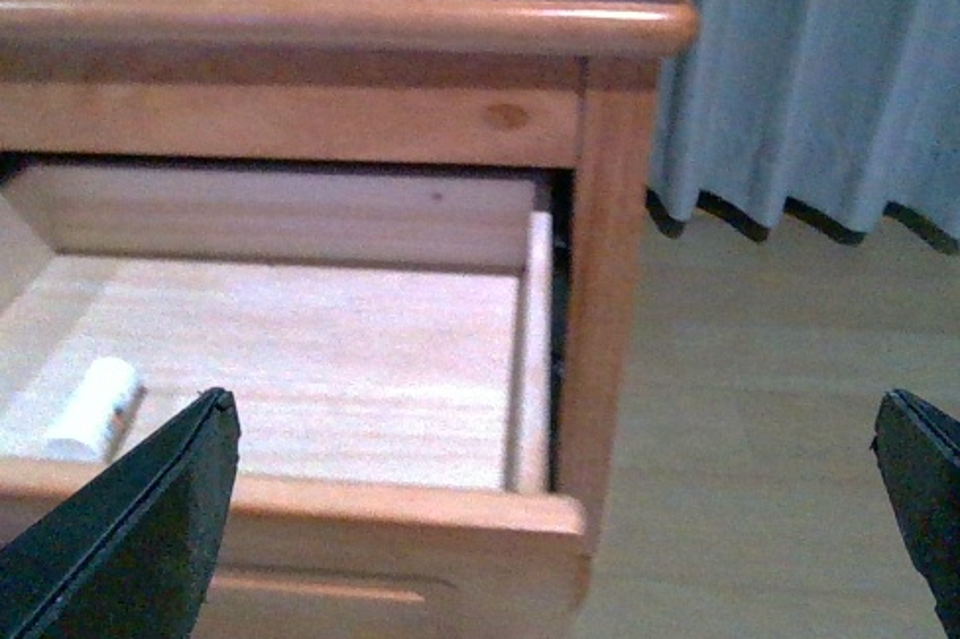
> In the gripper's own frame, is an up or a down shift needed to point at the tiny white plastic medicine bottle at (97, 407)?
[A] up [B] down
B
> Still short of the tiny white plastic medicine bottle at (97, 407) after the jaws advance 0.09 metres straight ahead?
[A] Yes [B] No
A
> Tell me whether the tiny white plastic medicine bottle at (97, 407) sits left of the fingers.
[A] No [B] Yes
B
